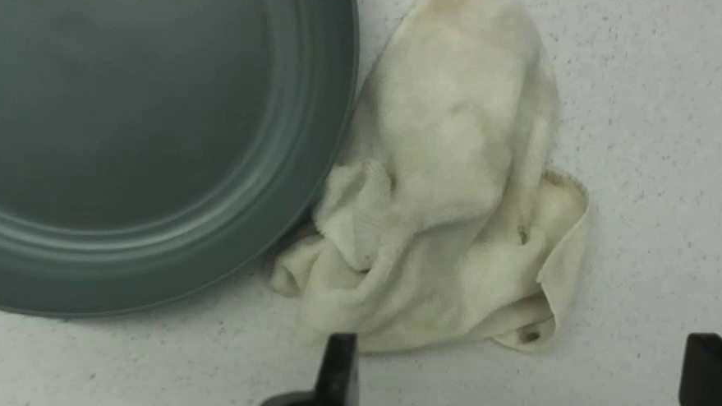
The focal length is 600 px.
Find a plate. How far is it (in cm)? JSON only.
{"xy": [79, 102], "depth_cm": 28.4}
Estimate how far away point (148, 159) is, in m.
0.30
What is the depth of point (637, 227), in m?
0.38
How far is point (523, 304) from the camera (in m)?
0.36
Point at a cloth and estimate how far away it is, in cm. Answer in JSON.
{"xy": [448, 200], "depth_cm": 30.3}
